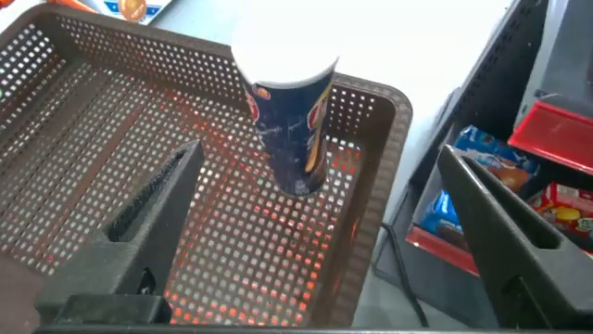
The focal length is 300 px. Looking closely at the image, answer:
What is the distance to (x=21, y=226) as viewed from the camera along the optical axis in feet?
1.24

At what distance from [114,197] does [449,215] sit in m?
0.50

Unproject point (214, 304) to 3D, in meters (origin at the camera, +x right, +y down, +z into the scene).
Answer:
(-0.086, 0.141, 0.323)

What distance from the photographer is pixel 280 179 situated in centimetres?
31.5

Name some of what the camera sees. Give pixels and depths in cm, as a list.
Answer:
- can (289, 116): 20.5 cm

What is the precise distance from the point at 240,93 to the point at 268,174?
119 mm

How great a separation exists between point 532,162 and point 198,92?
1.905 ft

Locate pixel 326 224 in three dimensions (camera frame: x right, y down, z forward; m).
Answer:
(0.035, 0.060, 0.347)

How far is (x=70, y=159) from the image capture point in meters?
0.41

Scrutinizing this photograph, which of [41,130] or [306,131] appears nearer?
[306,131]

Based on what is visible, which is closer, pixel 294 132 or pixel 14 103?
pixel 294 132

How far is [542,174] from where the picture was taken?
21.12 inches

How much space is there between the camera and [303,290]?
0.32 metres

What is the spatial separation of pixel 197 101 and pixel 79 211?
209 mm

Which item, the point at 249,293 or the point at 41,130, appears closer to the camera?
the point at 249,293

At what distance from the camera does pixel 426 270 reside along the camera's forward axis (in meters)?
0.92

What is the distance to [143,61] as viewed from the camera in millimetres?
429

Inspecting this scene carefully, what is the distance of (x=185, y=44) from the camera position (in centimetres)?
38.0
